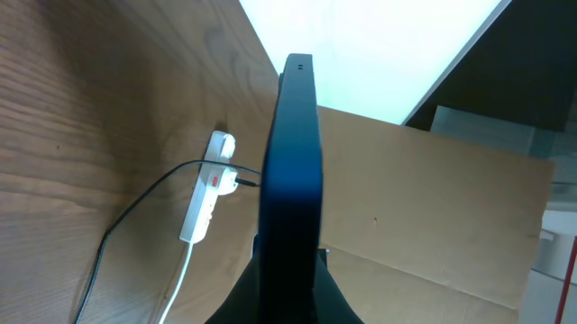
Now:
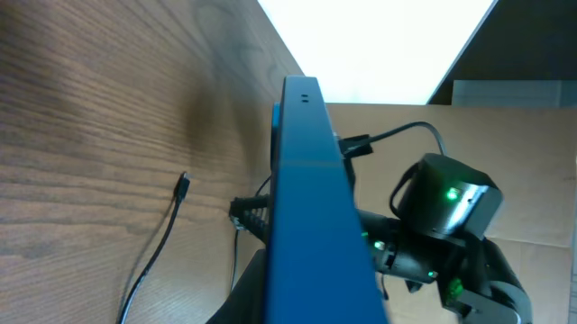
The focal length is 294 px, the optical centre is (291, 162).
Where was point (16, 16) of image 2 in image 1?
out of view
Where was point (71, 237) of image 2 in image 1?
out of view
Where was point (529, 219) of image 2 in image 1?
[484, 272]
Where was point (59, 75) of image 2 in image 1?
out of view
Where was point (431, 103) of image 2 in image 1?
[408, 124]
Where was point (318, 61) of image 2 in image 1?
[287, 44]
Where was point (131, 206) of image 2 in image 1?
out of view
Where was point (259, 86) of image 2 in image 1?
[188, 46]
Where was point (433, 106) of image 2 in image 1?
[410, 129]
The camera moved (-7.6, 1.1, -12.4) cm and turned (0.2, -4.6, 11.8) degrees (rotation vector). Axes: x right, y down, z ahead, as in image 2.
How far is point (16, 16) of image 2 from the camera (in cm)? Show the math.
Same point in image 1: out of view, so can't triangulate
Depth ≈ 16.8 cm
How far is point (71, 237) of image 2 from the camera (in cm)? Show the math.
Same point in image 1: out of view, so can't triangulate
Depth ≈ 21.2 cm
